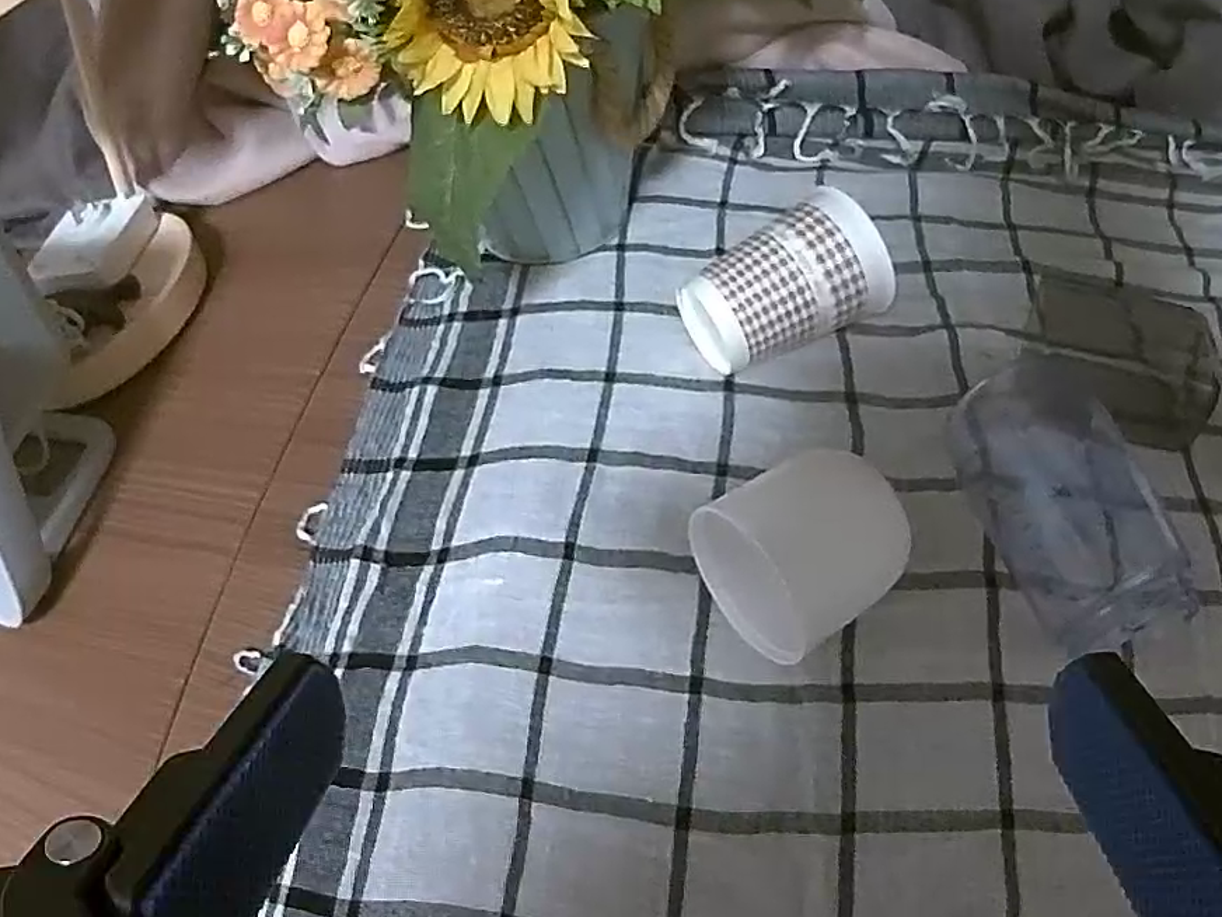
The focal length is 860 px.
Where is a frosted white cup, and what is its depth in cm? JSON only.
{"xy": [812, 541], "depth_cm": 30.0}
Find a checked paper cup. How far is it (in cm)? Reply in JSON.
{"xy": [795, 282], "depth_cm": 40.7}
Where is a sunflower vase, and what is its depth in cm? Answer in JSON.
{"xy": [562, 199], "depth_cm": 47.0}
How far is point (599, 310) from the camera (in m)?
0.475
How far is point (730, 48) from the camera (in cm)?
55.5
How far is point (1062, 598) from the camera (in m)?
0.294
